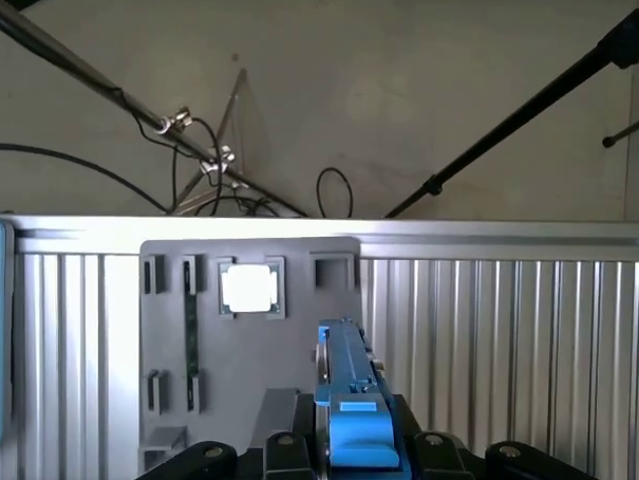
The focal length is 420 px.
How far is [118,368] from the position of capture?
1.295 feet

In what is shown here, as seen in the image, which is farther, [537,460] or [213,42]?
[213,42]

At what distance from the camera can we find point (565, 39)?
126.0 centimetres

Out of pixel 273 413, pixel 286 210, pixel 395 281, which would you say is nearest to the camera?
pixel 273 413

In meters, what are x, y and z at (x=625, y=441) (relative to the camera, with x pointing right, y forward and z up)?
(0.301, 0.402, -0.198)

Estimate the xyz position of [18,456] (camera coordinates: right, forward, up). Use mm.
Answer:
(-292, 394, -210)

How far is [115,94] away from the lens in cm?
40.6

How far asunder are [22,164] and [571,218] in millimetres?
1655

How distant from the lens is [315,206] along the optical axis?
4.038 ft

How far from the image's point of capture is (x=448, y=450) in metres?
0.101

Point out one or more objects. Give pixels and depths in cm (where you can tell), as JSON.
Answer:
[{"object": "grey stand", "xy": [249, 360], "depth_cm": 39.2}, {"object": "disk", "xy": [349, 386]}, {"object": "square processor chip", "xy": [246, 289], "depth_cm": 37.8}, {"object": "memory stick", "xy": [192, 328], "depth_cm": 38.3}]

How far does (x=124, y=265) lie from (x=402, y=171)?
978mm

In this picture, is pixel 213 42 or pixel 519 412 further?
pixel 213 42

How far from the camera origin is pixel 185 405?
39.0 centimetres

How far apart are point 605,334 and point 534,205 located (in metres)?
0.942

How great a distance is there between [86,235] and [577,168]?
4.382 ft

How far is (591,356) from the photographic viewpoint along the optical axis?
0.406m

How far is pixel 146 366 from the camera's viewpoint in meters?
0.389
